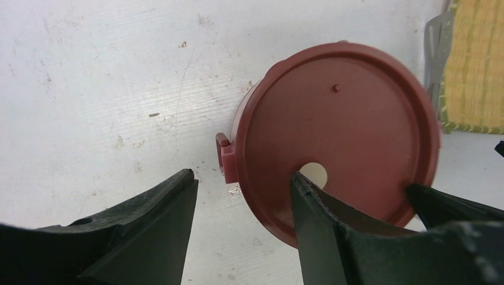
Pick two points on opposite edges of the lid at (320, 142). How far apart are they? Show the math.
Actual span ~ 14.4 cm
Edges: (235, 159), (435, 121)
Span in the image = sqrt((435 - 235)**2 + (159 - 121)**2) = 204 px
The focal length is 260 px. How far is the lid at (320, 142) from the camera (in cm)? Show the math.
Depth = focal length * actual span / span in the image = 260 * 14.4 / 204 = 18.4 cm
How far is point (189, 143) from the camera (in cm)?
32.6
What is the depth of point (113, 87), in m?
0.308
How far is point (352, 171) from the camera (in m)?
0.183
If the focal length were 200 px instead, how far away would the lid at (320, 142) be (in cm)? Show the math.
Depth = focal length * actual span / span in the image = 200 * 14.4 / 204 = 14.1 cm
